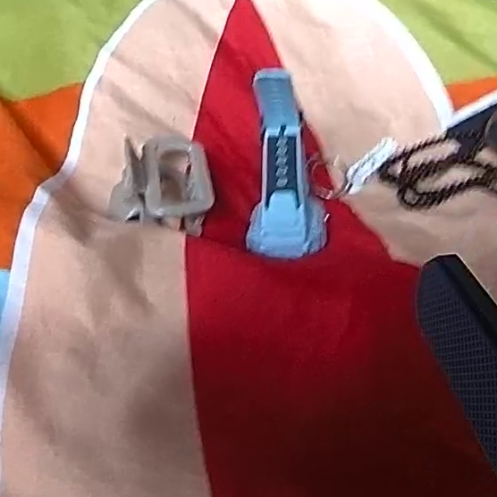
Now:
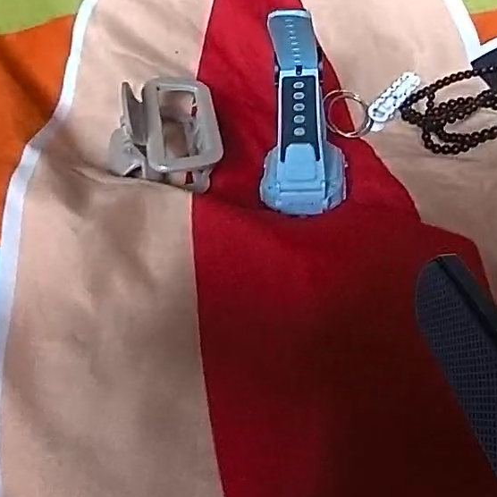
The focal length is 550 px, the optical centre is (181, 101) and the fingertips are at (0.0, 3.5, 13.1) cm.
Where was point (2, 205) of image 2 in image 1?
[14, 234]
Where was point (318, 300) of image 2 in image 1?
[301, 325]
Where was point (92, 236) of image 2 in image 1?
[94, 264]
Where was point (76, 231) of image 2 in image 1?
[80, 259]
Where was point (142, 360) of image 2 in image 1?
[137, 371]
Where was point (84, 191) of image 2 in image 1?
[88, 228]
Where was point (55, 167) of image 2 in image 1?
[63, 208]
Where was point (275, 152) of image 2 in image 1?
[260, 204]
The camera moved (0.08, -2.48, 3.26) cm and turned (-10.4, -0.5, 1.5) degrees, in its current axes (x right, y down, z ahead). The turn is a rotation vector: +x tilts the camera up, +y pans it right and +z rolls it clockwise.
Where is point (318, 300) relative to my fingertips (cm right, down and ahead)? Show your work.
Match in image 1: (301, 325)
Lens distortion: large, but it mostly cancels out here
Without the rotation = (301, 325) rotated by (10.4, 0.5, -1.5) degrees = (304, 213)
Parallax in y = 213 − 300 = -87 px
Pixels from centre = 213 − 101 = 112 px
Depth = (focal length × move down − pixels from centre × move ahead) / parallax = (550 × (-2.48) − 112 × 3.26) / (-87) = (-1364 − 365.12) / (-87) = -1729.12 / (-87) = 19.9 cm
Right of the camera ≈ 5.3 cm
Down from the camera ≈ 7.7 cm
Offset = (right, down, depth) − fingertips = (5.3, 7.7, 19.9) − (0.0, 3.5, 13.1) = (5.3, 4.2, 6.8) cm
If I closed now, would that point be between the fingertips? no
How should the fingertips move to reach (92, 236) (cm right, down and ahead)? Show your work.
Match in image 1: (94, 264)
Lens distortion: small
Without the rotation = (94, 264) rotated by (10.4, 0.5, -1.5) degrees = (105, 162)
Parallax in y = 162 − 236 = -74 px
Pixels from centre = 162 − 101 = 61 px
Depth = (focal length × move down − pixels from centre × move ahead) / parallax = (550 × (-2.48) − 61 × 3.26) / (-74) = (-1364 − 198.86) / (-74) = -1562.86 / (-74) = 21.1 cm
Right of the camera ≈ -3.5 cm
Down from the camera ≈ 5.4 cm
Offset = (right, down, depth) − fingertips = (-3.5, 5.4, 21.1) − (0.0, 3.5, 13.1) = (-3.5, 1.9, 8.0) cm
If I closed now, would that point be between the fingertips? no
